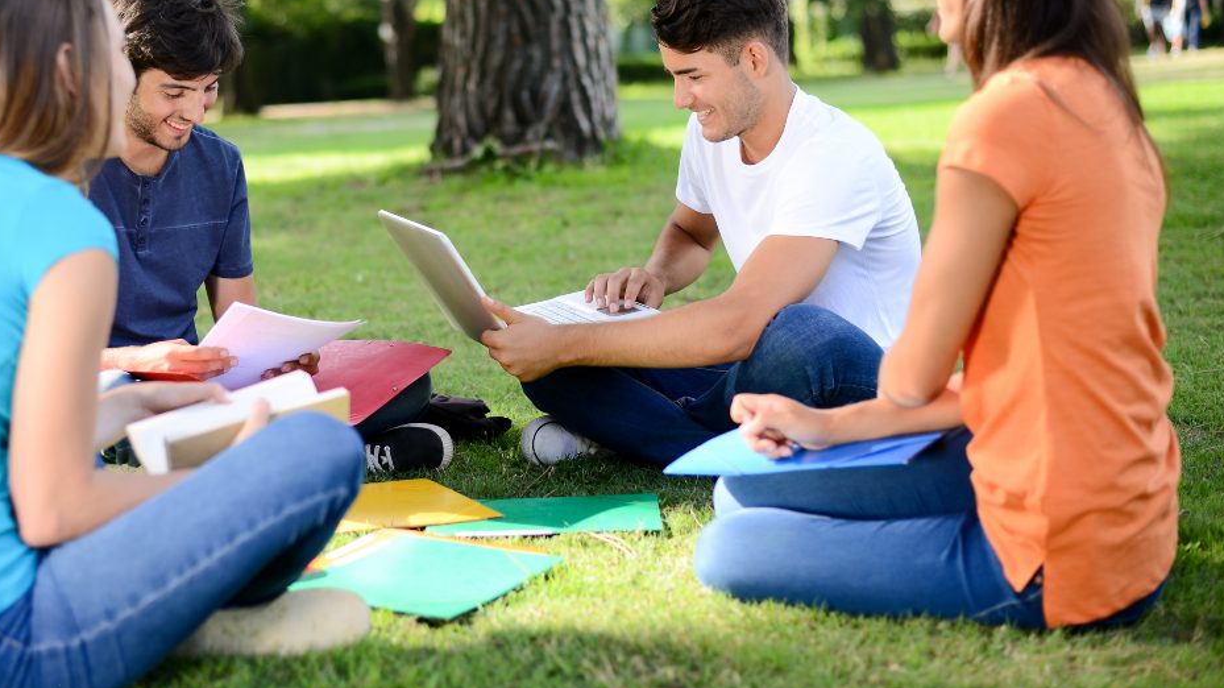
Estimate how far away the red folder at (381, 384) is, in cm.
395.9
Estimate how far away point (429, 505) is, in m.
3.54
